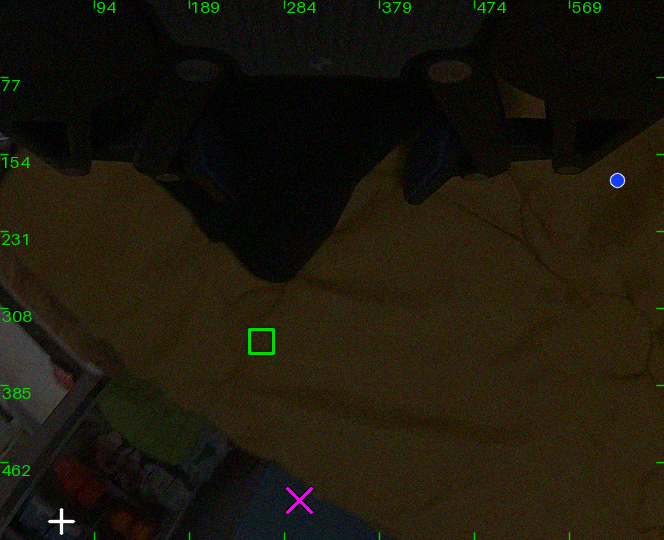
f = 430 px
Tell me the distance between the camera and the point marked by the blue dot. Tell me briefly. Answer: It's about 4.8 inches away.
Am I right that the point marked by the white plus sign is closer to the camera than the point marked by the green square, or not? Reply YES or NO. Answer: NO
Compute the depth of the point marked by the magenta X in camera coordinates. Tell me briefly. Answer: The depth is 49.6 inches.
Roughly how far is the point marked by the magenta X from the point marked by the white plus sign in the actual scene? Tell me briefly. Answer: Somewhere around 31.7 inches.
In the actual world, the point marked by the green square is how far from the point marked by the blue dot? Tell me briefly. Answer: Looks like 7.1 inches.
